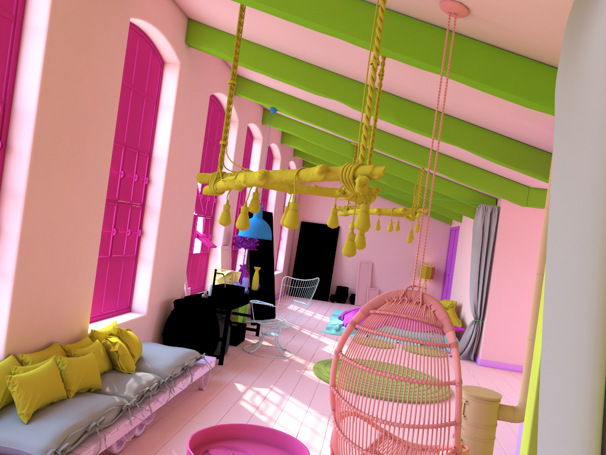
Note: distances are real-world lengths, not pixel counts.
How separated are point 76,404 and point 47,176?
1652 mm

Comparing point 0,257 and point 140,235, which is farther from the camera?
point 140,235

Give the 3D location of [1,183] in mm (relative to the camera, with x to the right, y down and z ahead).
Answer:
(-2131, -354, 3710)

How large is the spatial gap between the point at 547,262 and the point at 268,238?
21.4 ft

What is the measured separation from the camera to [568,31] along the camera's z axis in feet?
4.67

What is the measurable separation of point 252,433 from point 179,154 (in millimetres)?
3464

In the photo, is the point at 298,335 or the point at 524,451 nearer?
the point at 524,451

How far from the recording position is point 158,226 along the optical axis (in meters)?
5.99

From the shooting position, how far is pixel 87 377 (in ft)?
12.8

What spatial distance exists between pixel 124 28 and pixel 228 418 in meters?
3.74

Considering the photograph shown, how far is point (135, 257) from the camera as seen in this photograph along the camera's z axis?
235 inches

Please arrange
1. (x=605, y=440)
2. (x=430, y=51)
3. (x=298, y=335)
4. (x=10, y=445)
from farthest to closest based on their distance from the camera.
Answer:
(x=298, y=335), (x=430, y=51), (x=10, y=445), (x=605, y=440)

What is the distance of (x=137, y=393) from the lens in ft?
13.7

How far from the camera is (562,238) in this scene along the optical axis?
1.42 meters

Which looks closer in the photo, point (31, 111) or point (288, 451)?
point (31, 111)

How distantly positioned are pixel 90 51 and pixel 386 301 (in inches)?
121

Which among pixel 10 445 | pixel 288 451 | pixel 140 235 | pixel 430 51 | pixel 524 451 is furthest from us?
pixel 140 235

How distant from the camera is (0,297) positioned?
3699 mm

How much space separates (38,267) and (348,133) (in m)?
4.98

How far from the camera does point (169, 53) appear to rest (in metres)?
5.83

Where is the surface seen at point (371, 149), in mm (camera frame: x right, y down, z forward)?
(591, -719, 4499)

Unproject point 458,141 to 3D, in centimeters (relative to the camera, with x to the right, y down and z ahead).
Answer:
(165, -98, 557)

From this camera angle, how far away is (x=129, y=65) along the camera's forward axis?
17.4 feet
